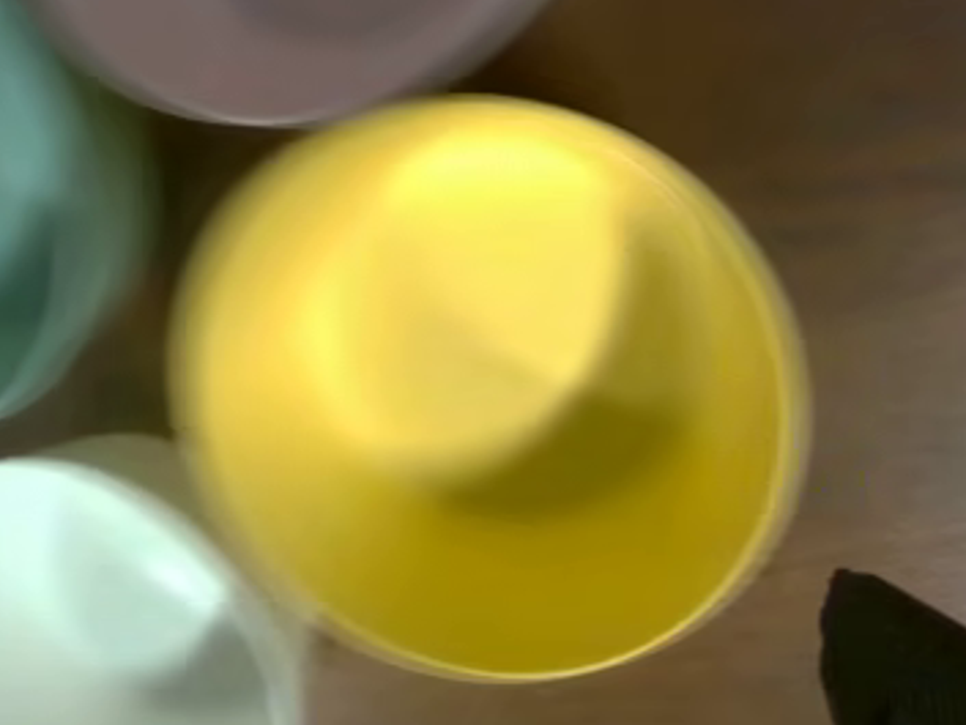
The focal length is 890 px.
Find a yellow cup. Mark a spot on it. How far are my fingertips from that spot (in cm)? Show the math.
Where the fingertips would meet: pixel (351, 629), depth ≈ 9.5 cm
Yellow cup: pixel (491, 398), depth ≈ 21.6 cm
Ahead = object depth - fingertip depth = 21.6 - 9.5 = 12.1 cm
Right of the fingertips ≈ 3.4 cm
Down from the fingertips ≈ -1.2 cm
Straight-line distance = √(ahead² + right² + down²) = √(12.1² + 3.4² + (-1.2)²) = 12.6 cm
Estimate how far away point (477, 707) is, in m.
0.244
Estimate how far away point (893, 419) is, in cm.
19.0
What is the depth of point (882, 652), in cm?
8.0
